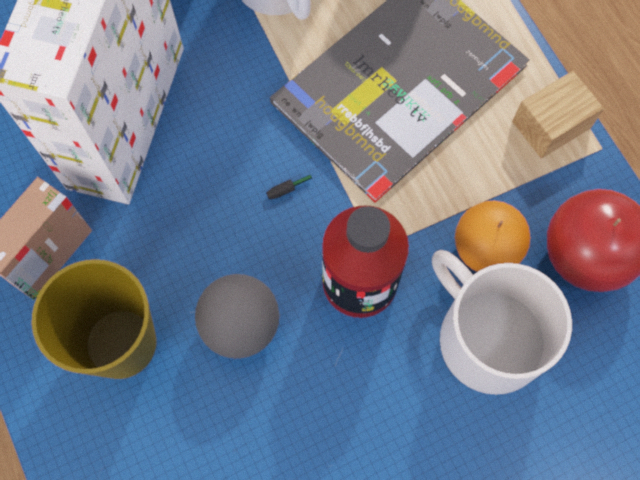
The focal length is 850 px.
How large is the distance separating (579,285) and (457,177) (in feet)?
0.47

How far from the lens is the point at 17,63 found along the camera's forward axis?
0.57 metres

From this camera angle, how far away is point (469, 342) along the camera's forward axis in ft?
2.30

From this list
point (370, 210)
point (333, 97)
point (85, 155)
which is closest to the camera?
point (370, 210)

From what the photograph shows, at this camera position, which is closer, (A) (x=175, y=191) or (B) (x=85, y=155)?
(B) (x=85, y=155)

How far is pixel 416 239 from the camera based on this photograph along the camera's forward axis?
0.73 metres

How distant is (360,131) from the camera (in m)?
0.75

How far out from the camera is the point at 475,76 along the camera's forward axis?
77.0 cm

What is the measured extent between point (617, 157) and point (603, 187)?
0.107 ft

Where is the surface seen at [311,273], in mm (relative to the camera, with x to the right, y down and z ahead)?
(-7, 28, 723)

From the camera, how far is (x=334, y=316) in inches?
28.00

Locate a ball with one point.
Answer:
(237, 316)

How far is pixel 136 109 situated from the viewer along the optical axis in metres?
0.70

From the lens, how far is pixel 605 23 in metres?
1.51

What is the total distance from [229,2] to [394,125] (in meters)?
0.20

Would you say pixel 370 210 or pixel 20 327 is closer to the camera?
pixel 370 210

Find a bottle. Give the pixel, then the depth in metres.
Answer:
(363,260), 0.606 metres

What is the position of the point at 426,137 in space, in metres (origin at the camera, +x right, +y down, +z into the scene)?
(0.094, -0.090, 0.750)

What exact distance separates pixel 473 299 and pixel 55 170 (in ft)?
1.19
